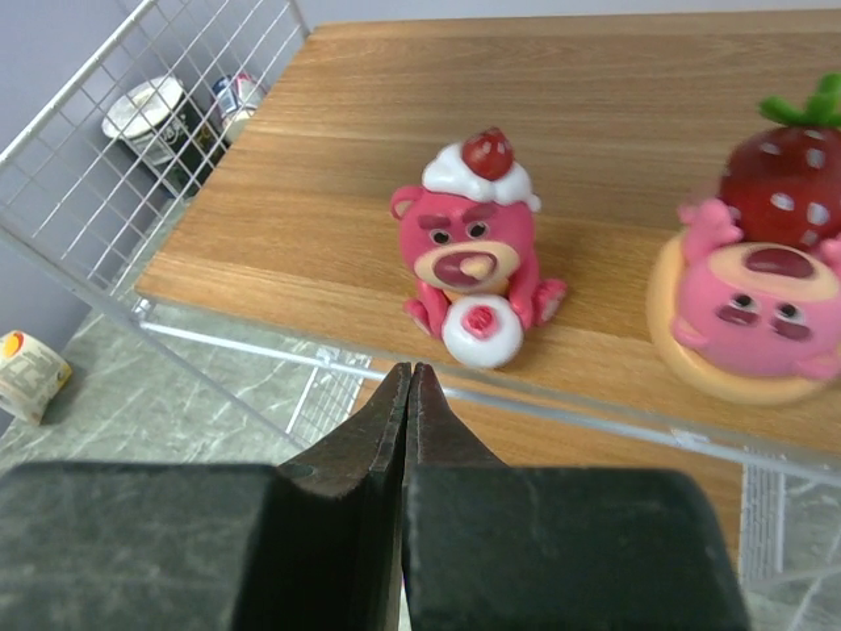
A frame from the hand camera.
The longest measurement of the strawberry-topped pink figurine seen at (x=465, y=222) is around 5.9 centimetres.
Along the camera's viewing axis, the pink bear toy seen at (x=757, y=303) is 11.7 centimetres out.
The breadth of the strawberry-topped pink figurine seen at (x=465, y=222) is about 3.5 centimetres.
